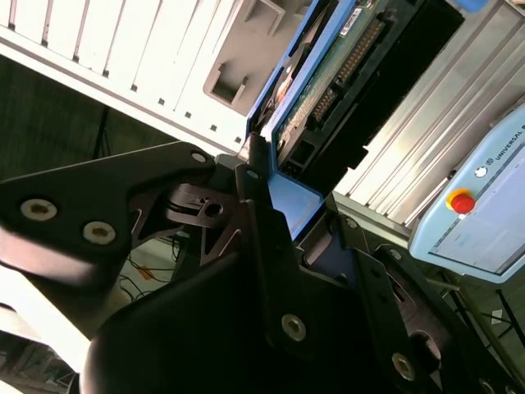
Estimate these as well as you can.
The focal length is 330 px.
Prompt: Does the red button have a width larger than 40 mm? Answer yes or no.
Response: no

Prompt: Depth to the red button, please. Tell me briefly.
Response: 462 mm.

